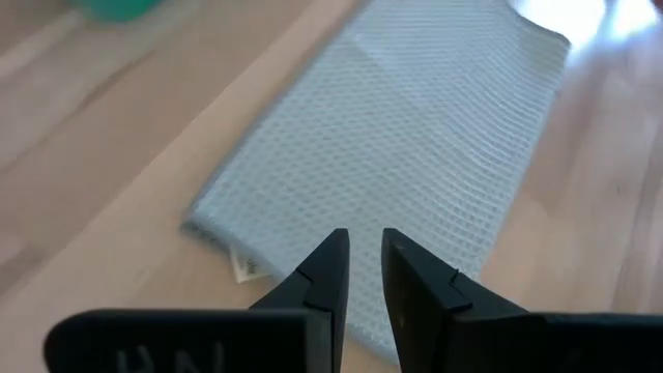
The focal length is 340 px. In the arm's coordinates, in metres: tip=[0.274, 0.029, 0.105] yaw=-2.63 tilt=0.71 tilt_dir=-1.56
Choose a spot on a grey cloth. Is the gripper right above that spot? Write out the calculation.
Grey cloth: pixel (392, 143)
Spot straight below the gripper: (284, 263)
Offset right in the picture ~ 0.080 m
Offset up in the picture ~ 0.091 m
Picture right, in the arm's axes = (cos(yaw), sin(yaw)) = (cos(-2.63), sin(-2.63)) = (-0.872, -0.490)
Picture up, in the arm's axes = (-sin(yaw), cos(yaw)) = (0.490, -0.872)
Move = offset right * picture right + offset up * picture up = 0.080 * (-0.872, -0.490) + 0.091 * (0.490, -0.872) = (-0.025, -0.119) m
Goal = tip + move = (0.274, 0.029) + (-0.025, -0.119) = (0.249, -0.090) m
Length of the move = sqrt((-0.025)**2 + (-0.119)**2) = 0.122 m
Lined up (within 0.02 m)? 0.122 >= 0.02, so no
